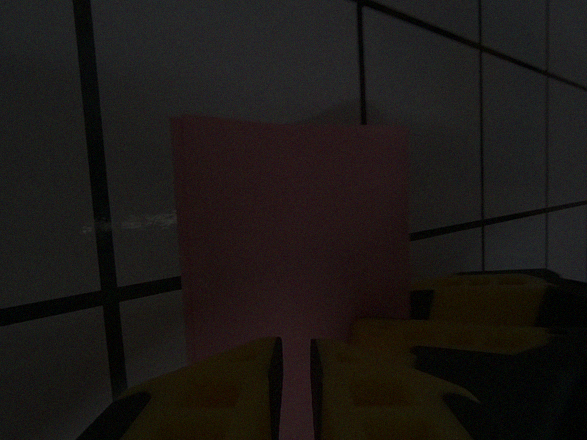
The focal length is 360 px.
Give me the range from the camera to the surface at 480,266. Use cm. 21.3
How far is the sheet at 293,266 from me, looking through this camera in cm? 12.8
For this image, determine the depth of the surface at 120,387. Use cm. 9.6
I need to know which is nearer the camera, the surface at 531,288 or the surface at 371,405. surface at 371,405
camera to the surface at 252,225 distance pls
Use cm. 11.9
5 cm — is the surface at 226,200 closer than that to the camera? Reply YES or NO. NO
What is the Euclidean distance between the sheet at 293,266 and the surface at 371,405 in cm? 6.2
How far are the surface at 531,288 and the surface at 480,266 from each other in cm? 8.4
